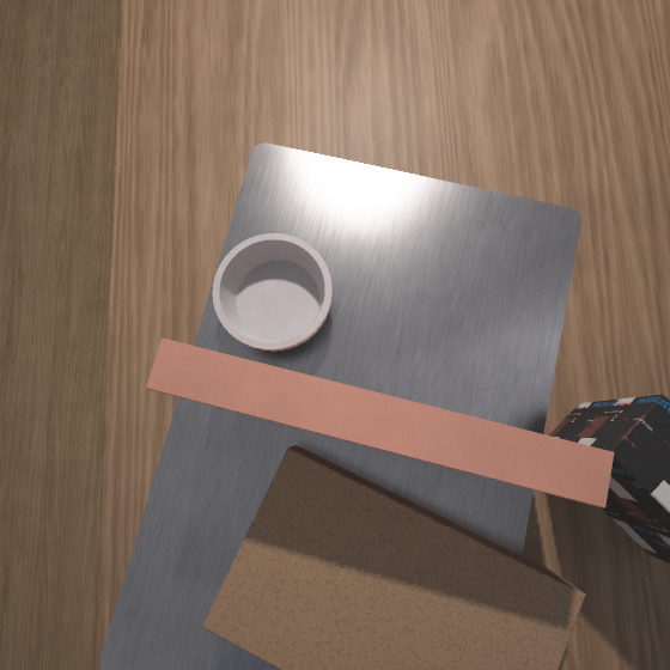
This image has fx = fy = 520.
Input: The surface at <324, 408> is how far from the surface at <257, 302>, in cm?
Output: 15
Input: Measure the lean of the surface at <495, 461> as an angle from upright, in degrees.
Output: 90
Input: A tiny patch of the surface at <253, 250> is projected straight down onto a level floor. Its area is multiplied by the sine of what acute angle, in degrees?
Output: 8
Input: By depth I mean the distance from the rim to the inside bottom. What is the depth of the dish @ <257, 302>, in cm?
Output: 3
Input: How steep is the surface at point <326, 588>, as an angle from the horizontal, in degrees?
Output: 0
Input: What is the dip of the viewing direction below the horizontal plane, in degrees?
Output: 80
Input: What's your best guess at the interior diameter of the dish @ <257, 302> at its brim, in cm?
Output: 7
